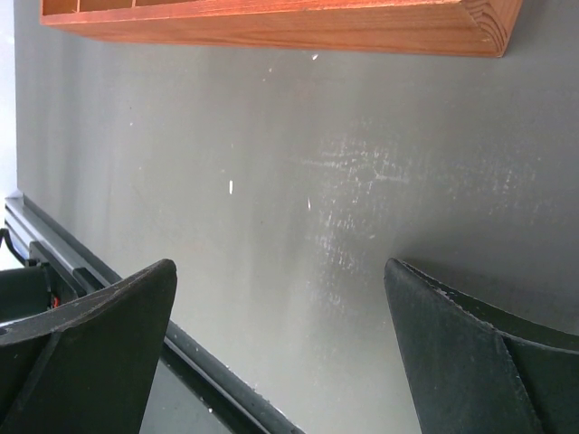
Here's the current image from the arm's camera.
Query: Which of the two, point [210, 338] or point [446, 221], is further from the camera?
Result: point [210, 338]
Query: What is the distance between the camera and point [232, 205]?
Result: about 8.6 inches
Query: Can you measure point [300, 240] to point [210, 338]?
Result: about 4.4 inches
Query: Guess how far point [326, 187] is from the lens.
Result: about 6.8 inches
Query: For this image, determine the depth of point [392, 245].
Result: about 6.0 inches
Query: How long would a straight line from point [519, 135] to point [446, 221] be?
Result: about 1.5 inches
Query: Please identify which of point [519, 135] and point [300, 240] is nearest the camera.
Result: point [519, 135]
